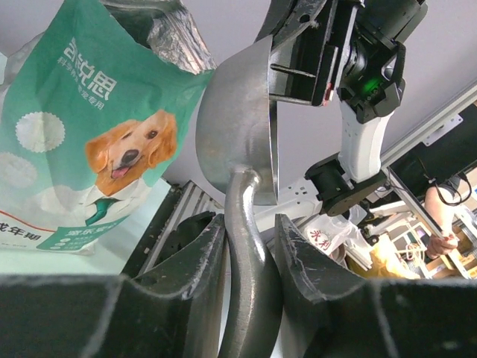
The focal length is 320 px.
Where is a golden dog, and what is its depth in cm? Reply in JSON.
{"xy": [136, 145], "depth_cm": 35.3}
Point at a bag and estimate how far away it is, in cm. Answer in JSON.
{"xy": [65, 148], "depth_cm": 31.6}
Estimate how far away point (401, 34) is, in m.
0.338
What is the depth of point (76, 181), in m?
0.335
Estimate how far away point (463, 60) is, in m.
0.679
